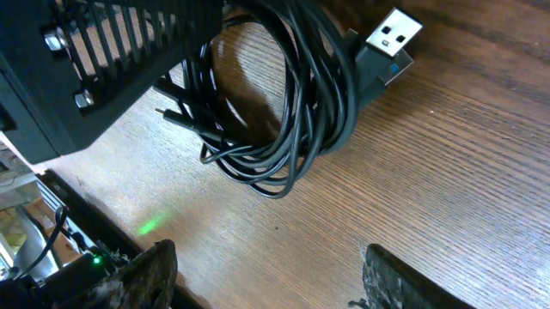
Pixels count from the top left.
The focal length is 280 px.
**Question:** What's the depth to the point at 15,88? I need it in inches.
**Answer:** 2.8 inches.

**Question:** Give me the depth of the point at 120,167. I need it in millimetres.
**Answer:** 287 millimetres.

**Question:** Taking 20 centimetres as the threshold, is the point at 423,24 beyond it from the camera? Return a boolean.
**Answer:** False

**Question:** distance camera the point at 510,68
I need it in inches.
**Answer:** 3.5 inches.

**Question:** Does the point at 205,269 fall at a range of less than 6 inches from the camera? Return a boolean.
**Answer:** False

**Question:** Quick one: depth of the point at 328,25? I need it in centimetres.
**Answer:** 9.8 centimetres.

